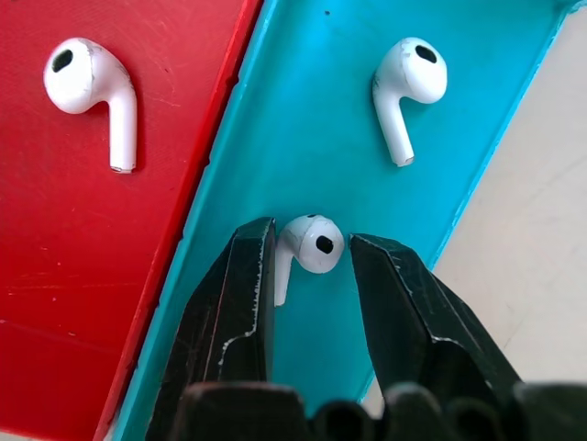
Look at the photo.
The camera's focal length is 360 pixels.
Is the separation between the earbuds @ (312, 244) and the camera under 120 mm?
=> yes
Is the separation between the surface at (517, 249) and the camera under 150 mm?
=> yes
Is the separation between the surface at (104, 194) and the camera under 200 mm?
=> yes
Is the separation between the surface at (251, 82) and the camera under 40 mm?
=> no
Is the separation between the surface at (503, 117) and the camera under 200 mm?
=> yes
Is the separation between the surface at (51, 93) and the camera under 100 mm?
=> yes
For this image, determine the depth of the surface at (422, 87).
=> 89 mm from the camera.
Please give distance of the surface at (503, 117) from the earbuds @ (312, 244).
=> I get 66 mm.
